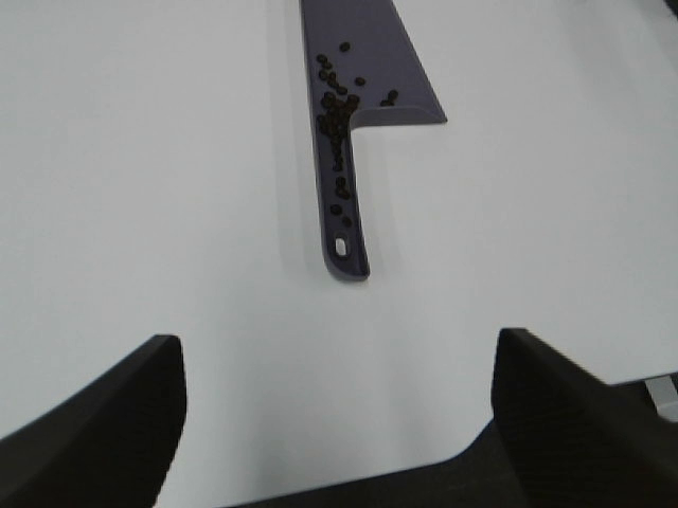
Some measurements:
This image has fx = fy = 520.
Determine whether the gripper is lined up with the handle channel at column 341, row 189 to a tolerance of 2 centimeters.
No

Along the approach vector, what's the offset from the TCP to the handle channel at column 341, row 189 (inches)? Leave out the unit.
10.7

